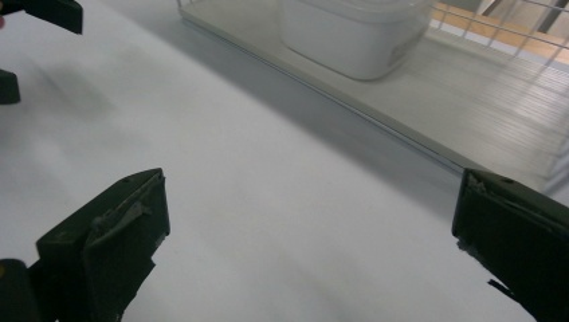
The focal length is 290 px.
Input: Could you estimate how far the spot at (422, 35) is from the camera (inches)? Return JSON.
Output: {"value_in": 11.2}
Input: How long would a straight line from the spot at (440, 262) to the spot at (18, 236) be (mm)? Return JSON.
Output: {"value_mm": 264}
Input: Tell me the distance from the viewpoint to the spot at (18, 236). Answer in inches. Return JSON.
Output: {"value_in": 7.3}
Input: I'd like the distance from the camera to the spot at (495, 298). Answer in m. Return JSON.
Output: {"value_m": 0.159}
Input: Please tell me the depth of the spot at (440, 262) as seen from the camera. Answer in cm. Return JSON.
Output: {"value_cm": 17.1}
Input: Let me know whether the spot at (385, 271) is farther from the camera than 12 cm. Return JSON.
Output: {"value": true}
